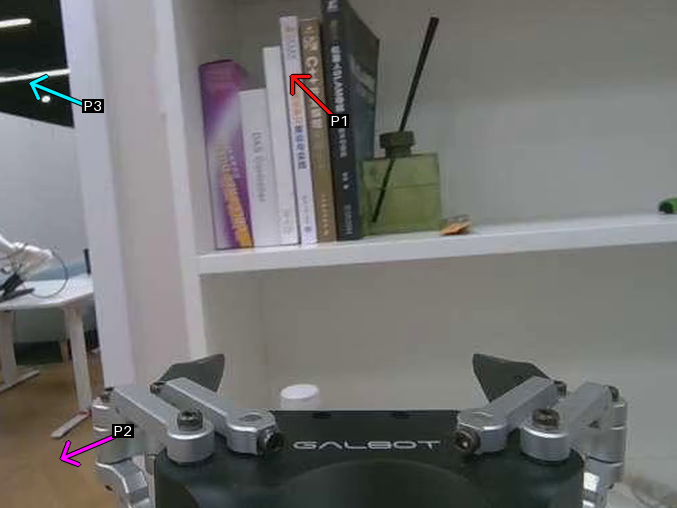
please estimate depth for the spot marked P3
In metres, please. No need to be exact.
about 5.84 m
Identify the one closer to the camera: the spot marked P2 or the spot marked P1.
the spot marked P1
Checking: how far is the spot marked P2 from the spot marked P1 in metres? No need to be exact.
about 2.67 m
